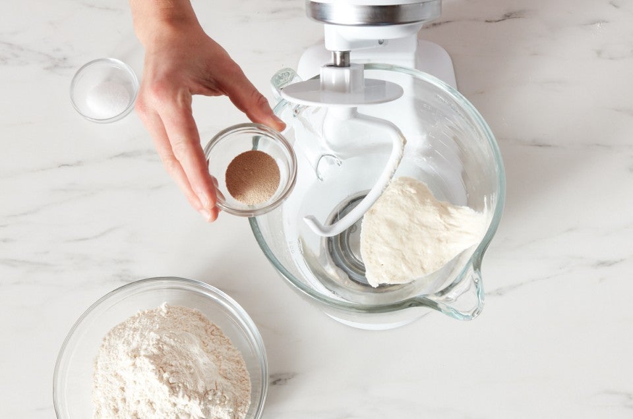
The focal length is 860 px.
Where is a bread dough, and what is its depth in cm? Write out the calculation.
Pixel: (413, 233)
Edges: (361, 250), (482, 213)
Span in pixels = √((482 − 361)² + (250 − 213)²) = 127 px
Actual span ≈ 12.5 cm
Distance = focal length × actual span / span in pixels = 860 × 12.5 / 127 = 84.6 cm
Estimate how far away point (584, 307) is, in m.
0.893
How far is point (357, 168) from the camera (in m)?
0.911
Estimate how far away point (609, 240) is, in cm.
90.1
